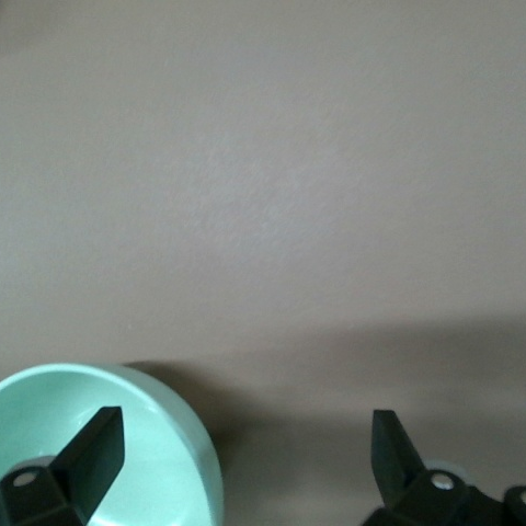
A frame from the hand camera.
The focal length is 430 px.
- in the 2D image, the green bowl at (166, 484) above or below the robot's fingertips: below
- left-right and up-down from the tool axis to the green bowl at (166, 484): left by 5.1 centimeters and down by 6.7 centimeters
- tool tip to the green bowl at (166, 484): 10.3 centimeters
